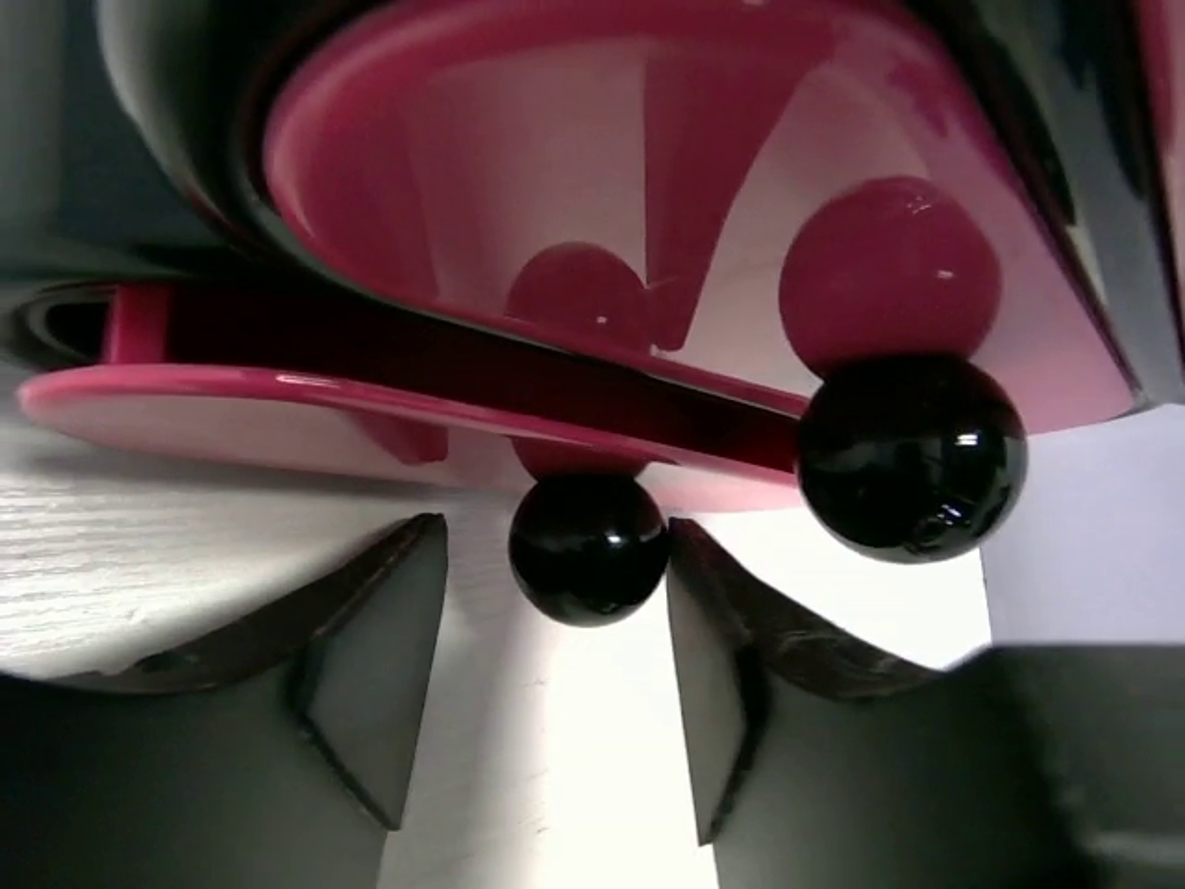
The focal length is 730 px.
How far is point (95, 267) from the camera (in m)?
0.07
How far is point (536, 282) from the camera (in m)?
0.07
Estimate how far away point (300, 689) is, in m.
0.07
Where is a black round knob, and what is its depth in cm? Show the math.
Location: (911, 439)
Opposite edges: (798, 459), (1026, 459)
Apparent span = 1026 - 798 = 228 px
Physical span ≈ 2.9 cm
Distance from the camera = focal length × physical span / apparent span = 730 × 2.9 / 228 = 9.3 cm
